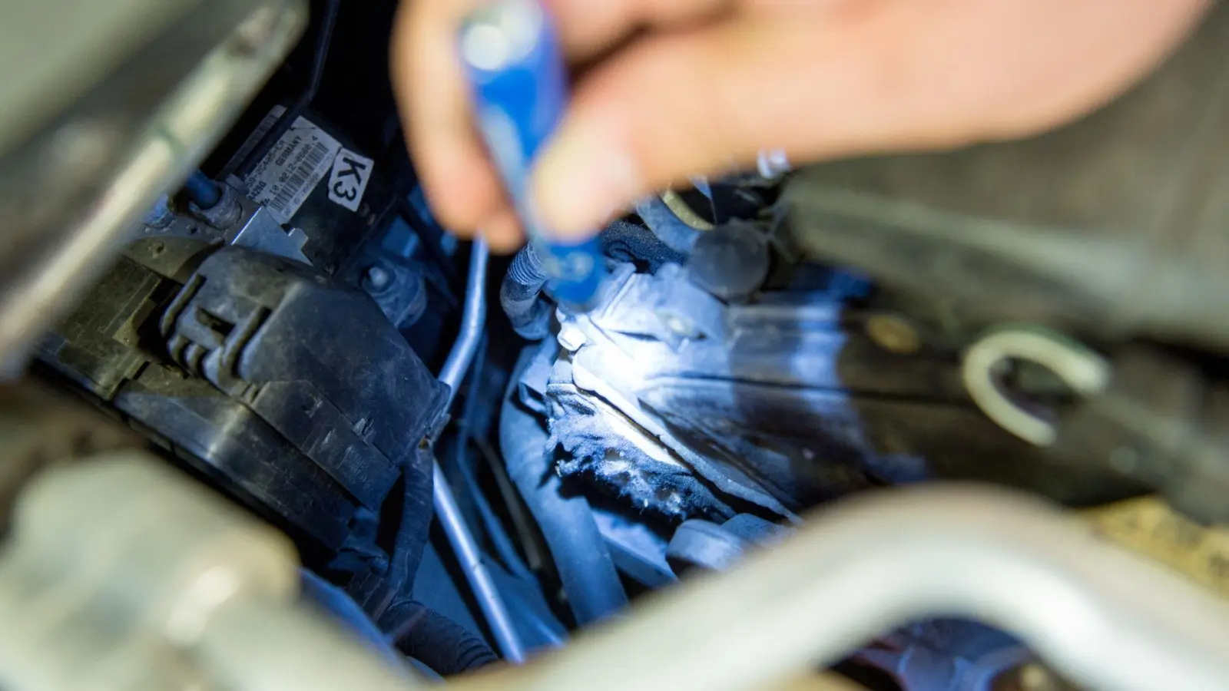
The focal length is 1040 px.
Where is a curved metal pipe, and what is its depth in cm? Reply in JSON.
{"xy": [442, 487], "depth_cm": 45.7}
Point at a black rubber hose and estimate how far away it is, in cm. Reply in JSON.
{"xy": [558, 515], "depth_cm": 42.6}
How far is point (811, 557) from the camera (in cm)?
22.1
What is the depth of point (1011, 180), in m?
0.254
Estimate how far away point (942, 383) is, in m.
0.275
